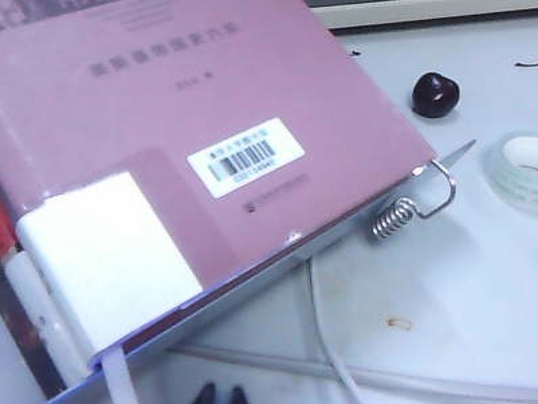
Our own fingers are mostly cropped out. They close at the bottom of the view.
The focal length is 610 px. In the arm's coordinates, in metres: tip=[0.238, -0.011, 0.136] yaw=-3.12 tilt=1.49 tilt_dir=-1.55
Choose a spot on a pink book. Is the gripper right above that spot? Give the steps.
Pink book: pixel (112, 85)
Spot straight below the gripper: below the image
Error right in the image ≈ -0.053 m
Error up in the image ≈ 0.133 m
Image right, in the arm's axes = (cos(yaw), sin(yaw)) = (cos(-3.12), sin(-3.12)) = (-1.000, -0.022)
Image up, in the arm's axes = (-sin(yaw), cos(yaw)) = (0.022, -1.000)
Move = error right × image right + error up × image up = -0.053 × (-1.000, -0.022) + 0.133 × (0.022, -1.000) = (0.056, -0.132) m
New position = tip + move = (0.238, -0.011) + (0.056, -0.132) = (0.294, -0.143) m
Distance to move = √(0.056² + (-0.132)²) = 0.143 m
Lined up (within 0.02 m)? 0.143 ≥ 0.02, so no
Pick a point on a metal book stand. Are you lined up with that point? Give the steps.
Metal book stand: pixel (393, 219)
Spot straight below the gripper: below the image
Error right in the image ≈ 0.055 m
Error up in the image ≈ 0.152 m
Image right, in the arm's axes = (cos(yaw), sin(yaw)) = (cos(-3.12), sin(-3.12)) = (-1.000, -0.022)
Image up, in the arm's axes = (-sin(yaw), cos(yaw)) = (0.022, -1.000)
Move = error right × image right + error up × image up = 0.055 × (-1.000, -0.022) + 0.152 × (0.022, -1.000) = (-0.052, -0.153) m
New position = tip + move = (0.238, -0.011) + (-0.052, -0.153) = (0.186, -0.164) m
Distance to move = √((-0.052)² + (-0.153)²) = 0.162 m
Lined up (within 0.02 m)? 0.162 ≥ 0.02, so no
